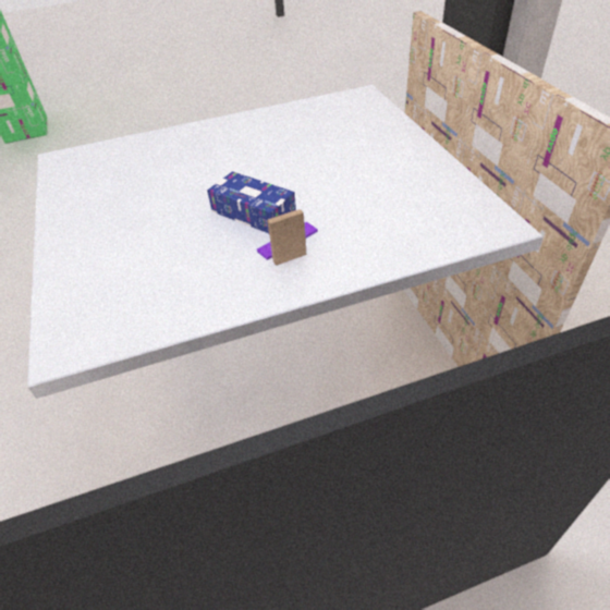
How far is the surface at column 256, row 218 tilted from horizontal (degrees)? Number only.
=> 90
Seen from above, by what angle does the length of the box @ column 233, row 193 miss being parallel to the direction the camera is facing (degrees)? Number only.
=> 53
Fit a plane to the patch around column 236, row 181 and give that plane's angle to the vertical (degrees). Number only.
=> 90
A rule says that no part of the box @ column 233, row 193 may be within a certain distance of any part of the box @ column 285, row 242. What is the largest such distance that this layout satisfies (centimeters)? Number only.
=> 6.1
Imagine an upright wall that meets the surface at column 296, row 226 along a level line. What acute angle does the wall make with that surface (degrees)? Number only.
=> 0
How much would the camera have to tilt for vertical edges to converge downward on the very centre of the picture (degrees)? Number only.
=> 44
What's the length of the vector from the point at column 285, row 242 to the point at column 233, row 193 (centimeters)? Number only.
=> 15.7
